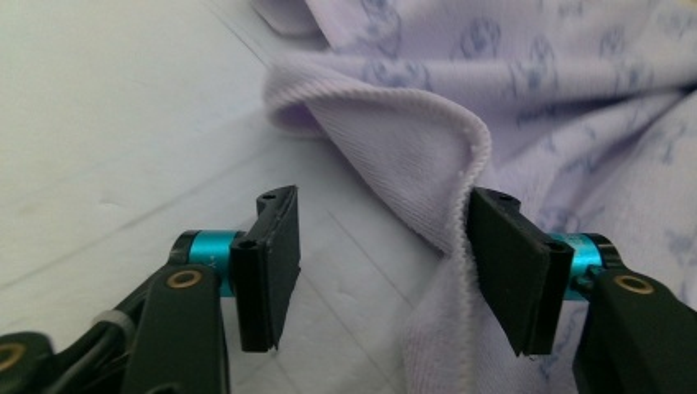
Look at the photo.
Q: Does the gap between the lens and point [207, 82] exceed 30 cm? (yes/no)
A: No.
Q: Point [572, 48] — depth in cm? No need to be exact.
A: Judging by eye, point [572, 48] is 15 cm from the camera.
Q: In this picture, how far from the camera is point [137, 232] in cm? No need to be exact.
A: From where the picture was taken, point [137, 232] is about 11 cm away.
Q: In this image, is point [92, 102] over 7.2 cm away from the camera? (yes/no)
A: Yes.
